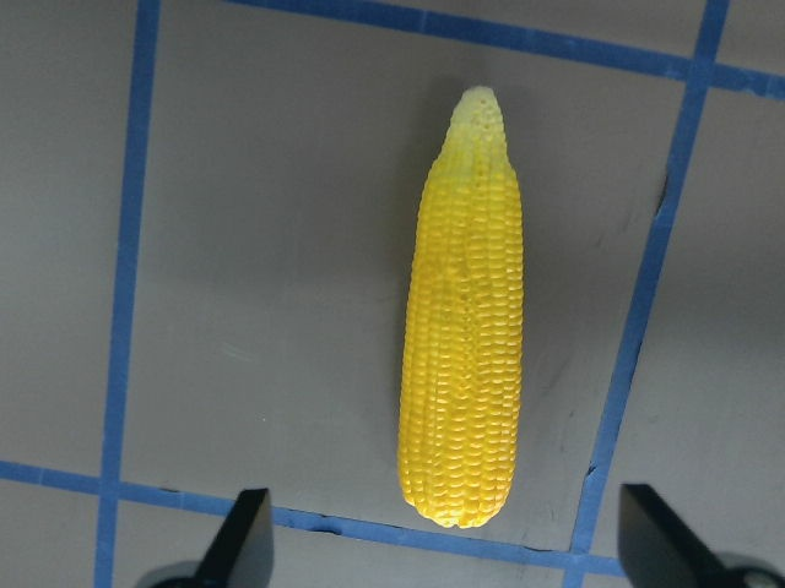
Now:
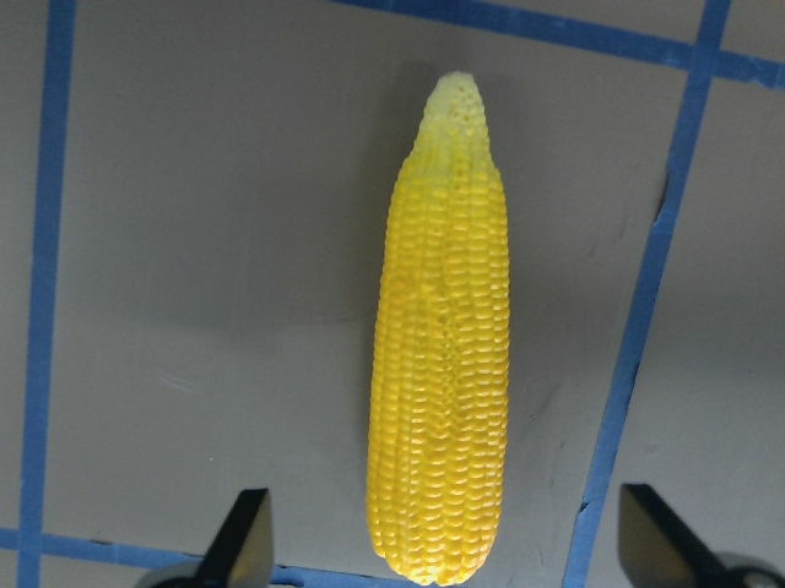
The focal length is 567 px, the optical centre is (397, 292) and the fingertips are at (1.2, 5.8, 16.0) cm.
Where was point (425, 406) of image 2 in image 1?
[449, 371]
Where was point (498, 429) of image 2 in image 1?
[512, 393]
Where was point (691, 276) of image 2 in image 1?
[689, 264]
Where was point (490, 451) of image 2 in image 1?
[504, 412]
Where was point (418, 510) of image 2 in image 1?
[442, 460]
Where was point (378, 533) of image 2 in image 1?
[408, 482]
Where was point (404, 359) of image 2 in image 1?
[431, 331]
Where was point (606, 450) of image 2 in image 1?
[611, 419]
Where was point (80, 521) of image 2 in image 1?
[151, 471]
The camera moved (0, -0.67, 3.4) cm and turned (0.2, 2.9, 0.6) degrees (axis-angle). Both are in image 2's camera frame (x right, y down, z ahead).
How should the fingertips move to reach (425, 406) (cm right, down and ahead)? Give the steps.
Same point in image 1: (449, 371)
Lens distortion: small
With the camera's turn undone = (449, 371) rotated by (-0.2, -2.9, -0.6) degrees = (421, 372)
Shift in y = 372 - 406 = -34 px
Pixels from centre = 372 - 292 = 80 px
Depth = (focal length * move down - pixels from centre * move ahead) / shift = (567 * (-0.67) - 80 * 3.4) / (-34) = (-379.89 - 272) / (-34) = -651.89 / (-34) = 19.2 cm
Right of the camera = (x - centre x) * depth / focal length = (425 - 397) * 19.2 / 567 = 0.9 cm
Down from the camera = (y - centre y) * depth / focal length = (406 - 292) * 19.2 / 567 = 3.9 cm
From the fingertips = (right, down, depth) - fingertips = (0.9, 3.9, 19.2) - (1.2, 5.8, 16.0) = (-0.3, -1.9, 3.2) cm
Between the fingers? no
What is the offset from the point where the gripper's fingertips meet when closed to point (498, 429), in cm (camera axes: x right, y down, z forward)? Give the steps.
Same point in image 1: (512, 393)
Lens distortion: small
With the camera's turn undone = (512, 393) rotated by (-0.2, -2.9, -0.6) degrees = (484, 393)
Shift in y = 393 - 429 = -36 px
Pixels from centre = 393 - 292 = 101 px
Depth = (focal length * move down - pixels from centre * move ahead) / shift = (567 * (-0.67) - 101 * 3.4) / (-36) = (-379.89 - 343.4) / (-36) = -723.29 / (-36) = 20.1 cm
Right of the camera = (x - centre x) * depth / focal length = (498 - 397) * 20.1 / 567 = 3.6 cm
Down from the camera = (y - centre y) * depth / focal length = (429 - 292) * 20.1 / 567 = 4.9 cm
From the fingertips = (right, down, depth) - fingertips = (3.6, 4.9, 20.1) - (1.2, 5.8, 16.0) = (2.4, -0.9, 4.1) cm
Between the fingers? no
